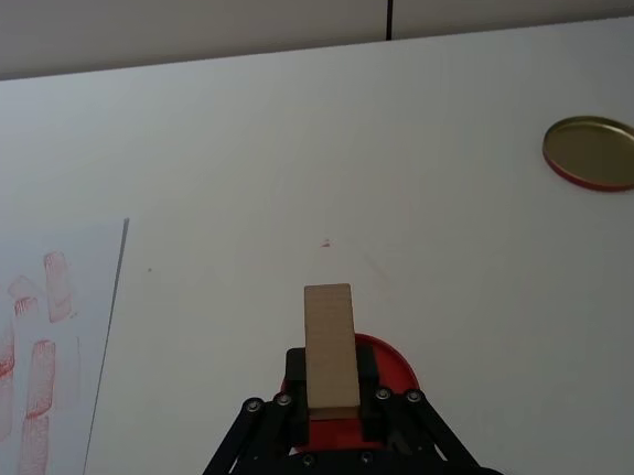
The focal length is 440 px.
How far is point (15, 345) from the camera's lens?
9.18 inches

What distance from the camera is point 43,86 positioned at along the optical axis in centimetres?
37.2

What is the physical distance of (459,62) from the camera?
0.340 m

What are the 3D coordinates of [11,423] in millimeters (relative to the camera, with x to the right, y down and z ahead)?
(-149, 91, 208)

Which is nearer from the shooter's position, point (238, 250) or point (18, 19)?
point (238, 250)

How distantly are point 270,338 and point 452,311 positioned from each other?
0.095 m

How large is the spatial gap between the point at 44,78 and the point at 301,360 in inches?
14.46

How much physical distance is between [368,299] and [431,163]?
10.7cm

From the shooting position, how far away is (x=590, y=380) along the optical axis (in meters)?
0.196

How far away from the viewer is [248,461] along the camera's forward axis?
0.389 feet

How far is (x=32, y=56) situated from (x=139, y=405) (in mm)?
329

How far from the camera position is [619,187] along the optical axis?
0.253 meters

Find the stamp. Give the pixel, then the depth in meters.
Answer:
(329, 345), 0.156 meters

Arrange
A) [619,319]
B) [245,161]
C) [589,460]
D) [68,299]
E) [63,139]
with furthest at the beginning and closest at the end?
1. [63,139]
2. [245,161]
3. [68,299]
4. [619,319]
5. [589,460]

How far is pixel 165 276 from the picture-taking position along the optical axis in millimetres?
251

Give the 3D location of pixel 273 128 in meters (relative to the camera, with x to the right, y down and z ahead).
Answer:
(-0.031, -0.079, 0.315)

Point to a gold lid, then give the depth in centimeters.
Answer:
[600,153], 27.2 centimeters

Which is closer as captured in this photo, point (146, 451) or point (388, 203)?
point (146, 451)

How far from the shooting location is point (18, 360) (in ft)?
0.747
